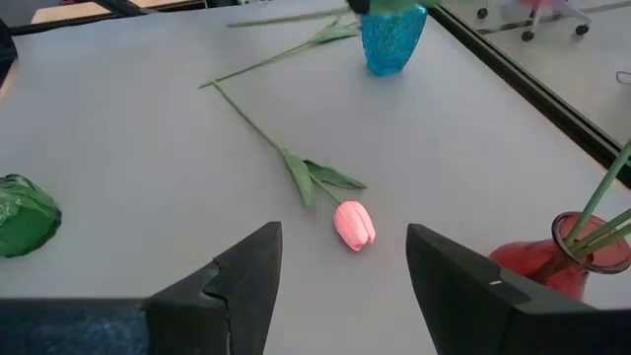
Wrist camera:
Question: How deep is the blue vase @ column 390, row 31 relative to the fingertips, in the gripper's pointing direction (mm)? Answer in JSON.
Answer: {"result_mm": 347}

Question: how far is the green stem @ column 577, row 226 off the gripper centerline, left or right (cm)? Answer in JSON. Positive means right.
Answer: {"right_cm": 15.9}

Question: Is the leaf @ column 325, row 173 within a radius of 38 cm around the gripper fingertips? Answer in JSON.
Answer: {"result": true}

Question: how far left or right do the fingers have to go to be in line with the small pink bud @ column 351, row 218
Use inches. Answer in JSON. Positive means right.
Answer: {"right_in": 0.8}

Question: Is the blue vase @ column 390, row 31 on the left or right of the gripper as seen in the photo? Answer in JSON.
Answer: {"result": "right"}

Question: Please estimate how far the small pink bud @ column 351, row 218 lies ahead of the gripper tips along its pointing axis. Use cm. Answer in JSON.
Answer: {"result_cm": 16.9}

